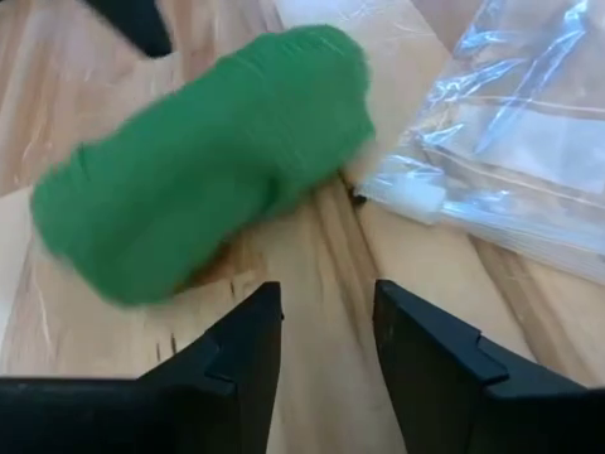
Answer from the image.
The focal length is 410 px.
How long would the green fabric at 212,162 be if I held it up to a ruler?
Estimated 10.2 cm.
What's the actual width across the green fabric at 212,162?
Just about 4.3 cm.
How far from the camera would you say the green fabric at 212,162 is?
It's about 11.0 cm away.
